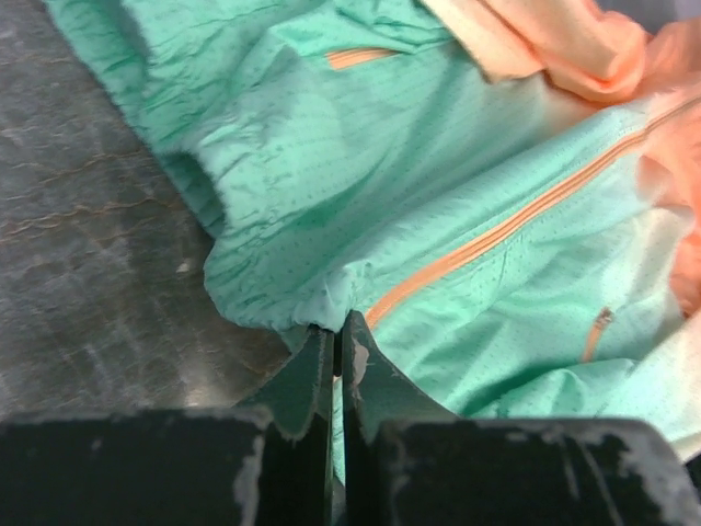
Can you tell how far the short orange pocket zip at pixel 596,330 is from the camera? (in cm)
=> 33.4 cm
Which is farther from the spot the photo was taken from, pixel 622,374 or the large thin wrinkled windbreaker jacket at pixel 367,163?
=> pixel 622,374
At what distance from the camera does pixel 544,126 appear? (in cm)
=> 33.4 cm
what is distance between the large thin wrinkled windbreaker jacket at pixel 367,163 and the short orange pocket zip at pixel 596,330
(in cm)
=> 21.3 cm
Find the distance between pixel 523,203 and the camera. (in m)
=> 0.263 m
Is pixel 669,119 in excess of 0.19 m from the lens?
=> yes
